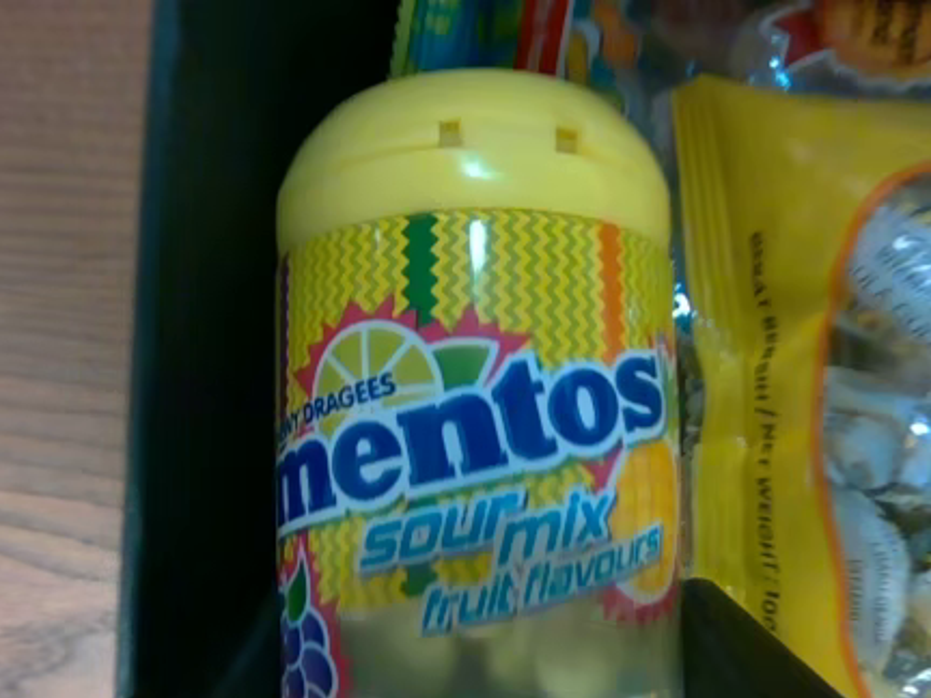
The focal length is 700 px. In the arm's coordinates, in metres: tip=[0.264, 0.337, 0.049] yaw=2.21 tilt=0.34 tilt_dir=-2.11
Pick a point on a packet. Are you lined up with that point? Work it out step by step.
Packet: pixel (921, 438)
Spot straight below the gripper: (470, 641)
Offset right in the picture ≈ 0.073 m
Offset up in the picture ≈ 0.023 m
Picture right, in the arm's axes = (cos(yaw), sin(yaw)) = (cos(2.21), sin(2.21)) = (-0.597, 0.803)
Picture up, in the arm's axes = (-sin(yaw), cos(yaw)) = (-0.803, -0.597)
Move = offset right * picture right + offset up * picture up = 0.073 * (-0.597, 0.803) + 0.023 * (-0.803, -0.597) = (-0.062, 0.045) m
Goal = tip + move = (0.264, 0.337) + (-0.062, 0.045) = (0.202, 0.382) m
Distance to move = sqrt((-0.062)^2 + 0.045^2) = 0.077 m
Lined up (within 0.02 m)? 0.077 >= 0.02, so no
